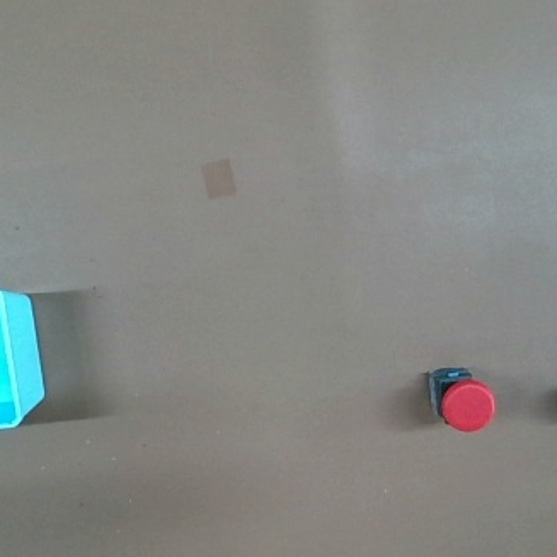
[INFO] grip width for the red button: 1.5 inches
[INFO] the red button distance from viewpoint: 18.9 inches
